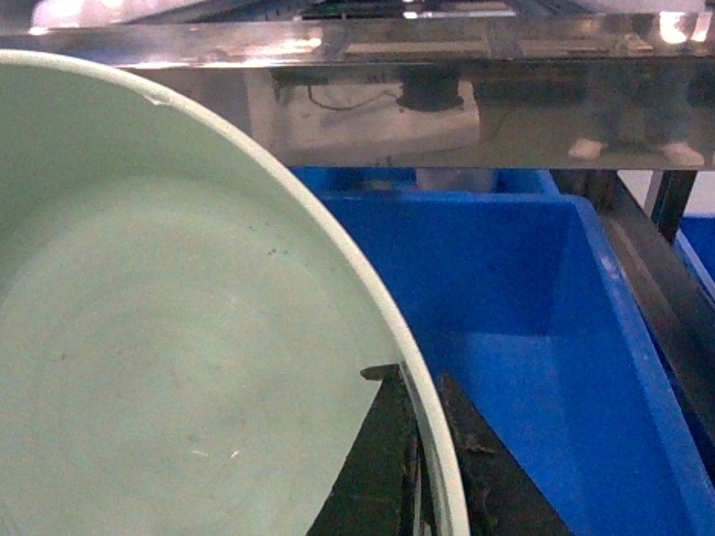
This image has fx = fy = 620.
Quick one: depth of pixel (486, 342)?
(A) 675 mm
(B) 1566 mm
(C) 1028 mm
(D) 443 mm
A

What is the distance between pixel (486, 342) and pixel (195, 319), measured point to point?
(A) 589 mm
(B) 1048 mm
A

Which is the more distant of pixel (195, 319) and pixel (669, 455)?
(A) pixel (669, 455)
(B) pixel (195, 319)
A

How far is pixel (558, 359) from me, looking through this camera?
(A) 637 mm
(B) 1389 mm
A

Camera-wise, pixel (686, 475) or pixel (205, 300), which is closer?
(A) pixel (205, 300)
(B) pixel (686, 475)
A

Tell me the distance from the viewpoint to pixel (469, 368).
(A) 3366 mm
(B) 1942 mm
(C) 647 mm
(D) 1121 mm
C

